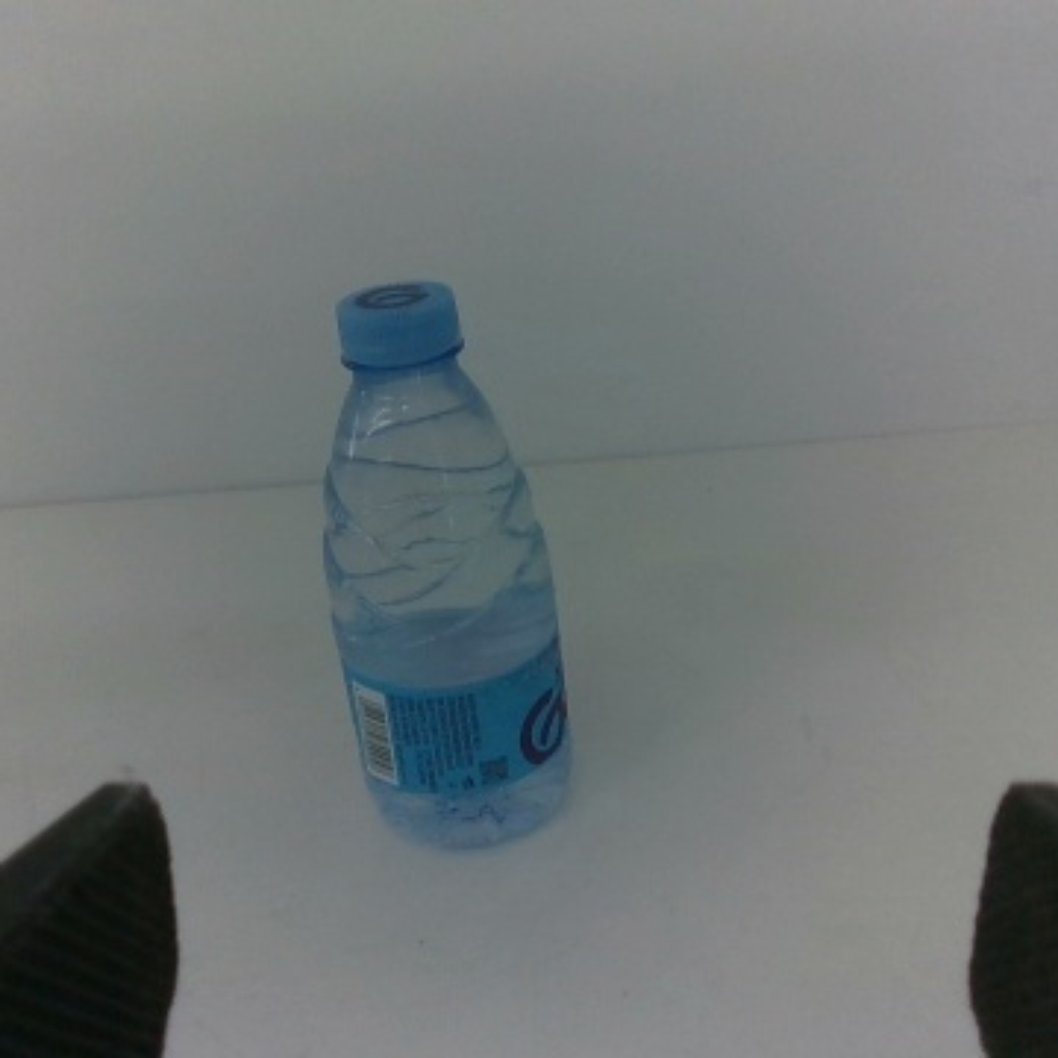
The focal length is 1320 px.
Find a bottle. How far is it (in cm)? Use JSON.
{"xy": [442, 601], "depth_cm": 35.6}
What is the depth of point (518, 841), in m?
0.394
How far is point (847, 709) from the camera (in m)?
0.438
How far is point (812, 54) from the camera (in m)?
0.559
